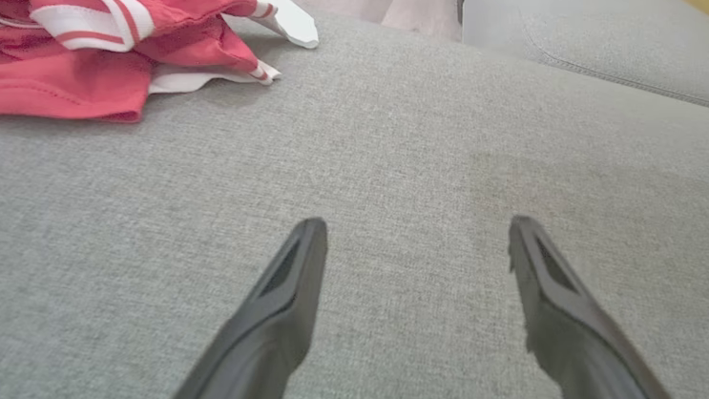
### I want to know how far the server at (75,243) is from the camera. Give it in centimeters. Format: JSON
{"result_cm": null}

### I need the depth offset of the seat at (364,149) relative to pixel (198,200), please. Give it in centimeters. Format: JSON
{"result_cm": 4.0}

